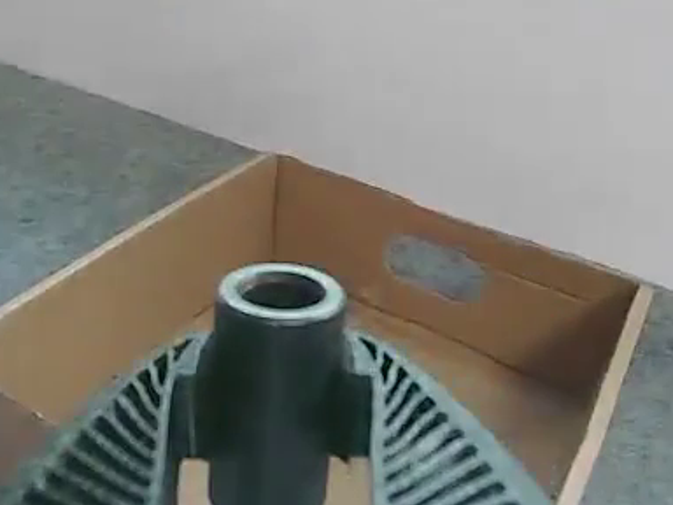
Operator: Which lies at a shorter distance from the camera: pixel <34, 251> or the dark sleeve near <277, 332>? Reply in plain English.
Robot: In this photo, of pixel <34, 251> and the dark sleeve near <277, 332>, the one closer to the camera is the dark sleeve near <277, 332>.
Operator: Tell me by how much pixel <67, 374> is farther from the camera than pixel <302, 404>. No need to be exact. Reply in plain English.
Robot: The range offset of pixel <67, 374> beyond pixel <302, 404> is 18 cm.
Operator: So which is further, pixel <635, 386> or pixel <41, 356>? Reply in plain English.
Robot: For pixel <635, 386> versus pixel <41, 356>, the deeper object is pixel <635, 386>.
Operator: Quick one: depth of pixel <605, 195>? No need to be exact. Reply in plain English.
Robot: Looking through the camera, pixel <605, 195> is about 42 cm away.
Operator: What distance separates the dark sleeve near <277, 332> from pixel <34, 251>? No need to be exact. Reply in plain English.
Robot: Measured in 3D, the distance from the dark sleeve near <277, 332> to pixel <34, 251> is 33 cm.
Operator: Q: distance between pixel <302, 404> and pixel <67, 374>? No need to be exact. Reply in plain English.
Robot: A string stretched from pixel <302, 404> to pixel <67, 374> would measure 20 cm.
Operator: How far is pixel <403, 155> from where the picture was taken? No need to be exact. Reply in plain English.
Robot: Pixel <403, 155> is at a depth of 46 cm.
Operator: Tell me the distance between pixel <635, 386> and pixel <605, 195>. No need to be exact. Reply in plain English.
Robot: The direct distance between pixel <635, 386> and pixel <605, 195> works out to 10 cm.
